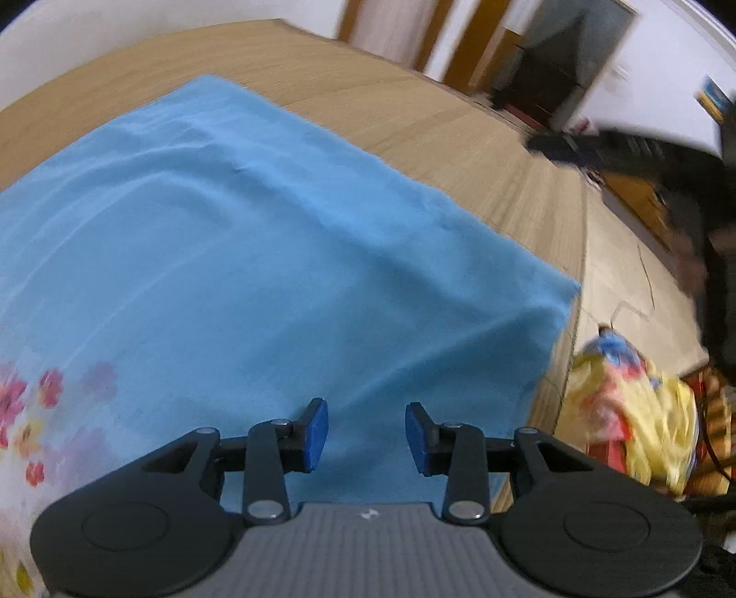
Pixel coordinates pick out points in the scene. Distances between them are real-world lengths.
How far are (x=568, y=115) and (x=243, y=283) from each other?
147.82 inches

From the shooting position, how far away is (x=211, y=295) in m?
0.179

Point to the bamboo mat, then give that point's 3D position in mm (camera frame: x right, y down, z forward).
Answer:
(414, 106), at (60, -288, 399)

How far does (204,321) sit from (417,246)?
0.151 m

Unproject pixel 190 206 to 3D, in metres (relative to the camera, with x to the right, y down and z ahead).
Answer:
(-0.124, -0.078, 0.205)

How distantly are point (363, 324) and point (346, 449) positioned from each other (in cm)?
7.3

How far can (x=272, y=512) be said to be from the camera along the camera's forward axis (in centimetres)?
5.5

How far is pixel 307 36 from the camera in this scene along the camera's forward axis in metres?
0.503

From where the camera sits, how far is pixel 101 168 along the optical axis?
0.198 metres

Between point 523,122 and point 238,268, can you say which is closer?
point 238,268

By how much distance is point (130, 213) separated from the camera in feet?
0.618

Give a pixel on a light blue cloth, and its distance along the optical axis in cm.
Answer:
(276, 239), 21.1 cm

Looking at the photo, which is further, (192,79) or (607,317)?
(607,317)

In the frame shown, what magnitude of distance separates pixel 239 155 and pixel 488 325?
0.229 meters

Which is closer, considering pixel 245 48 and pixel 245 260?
pixel 245 260

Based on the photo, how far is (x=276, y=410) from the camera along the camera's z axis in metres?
0.160

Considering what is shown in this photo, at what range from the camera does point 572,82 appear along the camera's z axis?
7.545ft

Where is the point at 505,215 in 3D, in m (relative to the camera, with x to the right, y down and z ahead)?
(0.133, -0.103, 0.312)

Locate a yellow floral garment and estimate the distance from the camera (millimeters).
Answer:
(635, 414), 588 millimeters

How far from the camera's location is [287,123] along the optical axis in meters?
0.277
